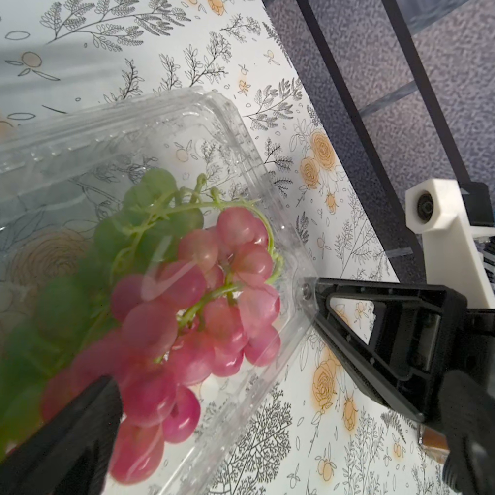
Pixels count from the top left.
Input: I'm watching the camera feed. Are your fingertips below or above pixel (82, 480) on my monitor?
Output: Above.
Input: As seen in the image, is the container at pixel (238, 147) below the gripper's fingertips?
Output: No.
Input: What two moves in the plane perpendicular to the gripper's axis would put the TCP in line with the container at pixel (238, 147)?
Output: Left by 2.9 cm and up by 0.4 cm.
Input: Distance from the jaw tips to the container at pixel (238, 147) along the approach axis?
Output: 18.9 cm.
